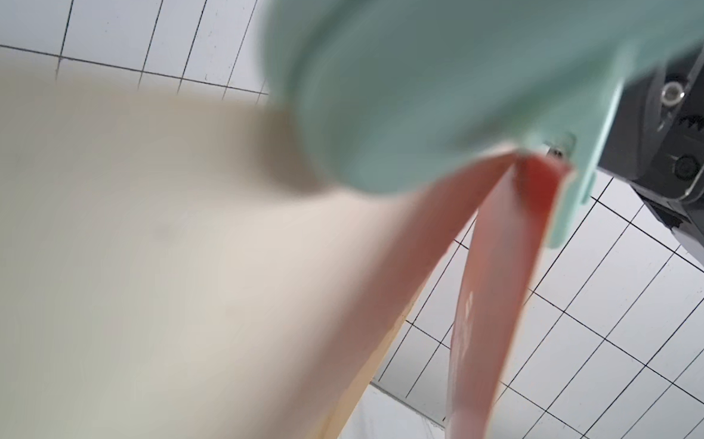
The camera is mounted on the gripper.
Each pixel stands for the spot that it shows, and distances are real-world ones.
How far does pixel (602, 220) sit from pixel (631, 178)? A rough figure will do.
about 502 millimeters
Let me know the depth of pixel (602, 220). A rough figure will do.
about 540 millimeters
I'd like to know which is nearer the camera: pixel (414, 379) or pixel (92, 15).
pixel (92, 15)
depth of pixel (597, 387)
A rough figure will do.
about 583 millimeters
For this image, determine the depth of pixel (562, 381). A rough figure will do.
about 600 millimeters
